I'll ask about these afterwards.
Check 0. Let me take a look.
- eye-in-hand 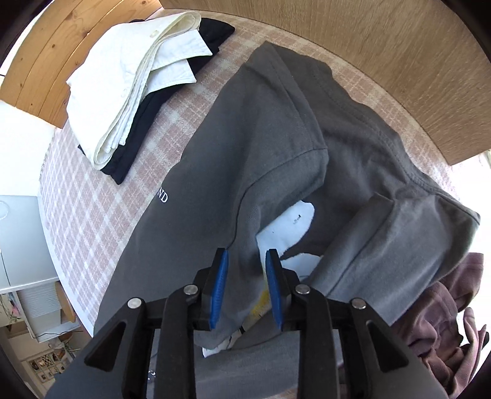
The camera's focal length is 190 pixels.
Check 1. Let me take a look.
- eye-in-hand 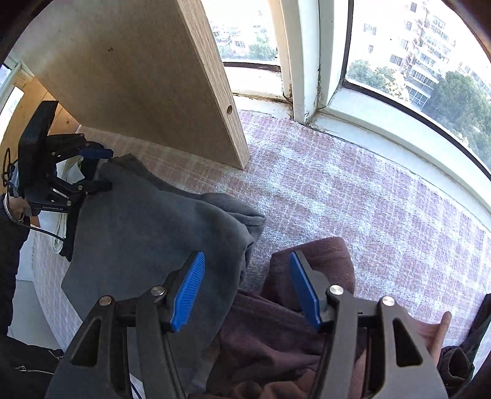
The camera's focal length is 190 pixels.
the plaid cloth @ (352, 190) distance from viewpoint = 20.2cm
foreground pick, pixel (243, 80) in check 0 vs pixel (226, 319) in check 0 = pixel (226, 319) in check 0
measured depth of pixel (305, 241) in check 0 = 14.4cm
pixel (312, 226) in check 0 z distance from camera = 14.4cm
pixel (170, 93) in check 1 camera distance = 12.7cm
